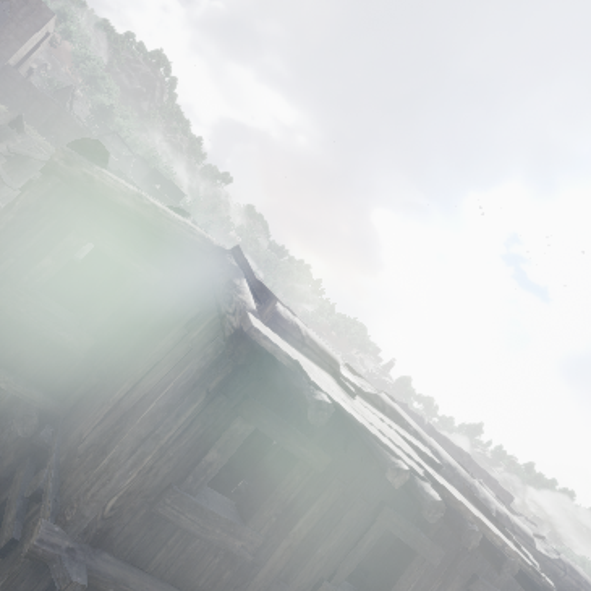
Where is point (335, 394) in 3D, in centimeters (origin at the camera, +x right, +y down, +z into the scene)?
(36, 91, 488)

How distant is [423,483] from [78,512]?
321 centimetres

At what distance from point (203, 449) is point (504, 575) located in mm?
3312

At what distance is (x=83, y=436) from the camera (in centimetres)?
579

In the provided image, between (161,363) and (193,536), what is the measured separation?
1.84 metres

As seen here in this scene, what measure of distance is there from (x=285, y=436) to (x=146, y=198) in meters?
3.50

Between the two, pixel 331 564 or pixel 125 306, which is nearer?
pixel 331 564

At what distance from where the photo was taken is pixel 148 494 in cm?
509

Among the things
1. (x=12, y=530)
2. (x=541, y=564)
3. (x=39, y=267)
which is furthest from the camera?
(x=541, y=564)

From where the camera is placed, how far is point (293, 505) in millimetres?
5873

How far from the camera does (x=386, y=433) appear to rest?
5.25 m

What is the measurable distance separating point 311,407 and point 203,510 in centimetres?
201

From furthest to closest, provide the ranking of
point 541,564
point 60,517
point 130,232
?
point 541,564, point 130,232, point 60,517

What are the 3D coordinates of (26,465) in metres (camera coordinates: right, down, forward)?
(-3.29, 2.06, 6.21)

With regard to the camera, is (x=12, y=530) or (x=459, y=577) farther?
(x=459, y=577)

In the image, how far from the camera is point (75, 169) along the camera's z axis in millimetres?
6122

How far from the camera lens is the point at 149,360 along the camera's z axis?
6080mm

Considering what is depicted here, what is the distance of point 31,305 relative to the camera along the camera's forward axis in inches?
246

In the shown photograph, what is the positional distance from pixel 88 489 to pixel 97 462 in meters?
0.34

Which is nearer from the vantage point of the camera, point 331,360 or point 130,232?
point 331,360

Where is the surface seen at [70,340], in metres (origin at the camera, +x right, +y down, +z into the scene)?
(-2.92, 0.58, 6.55)

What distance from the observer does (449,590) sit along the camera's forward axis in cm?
717

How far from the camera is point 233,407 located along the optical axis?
5.28 metres
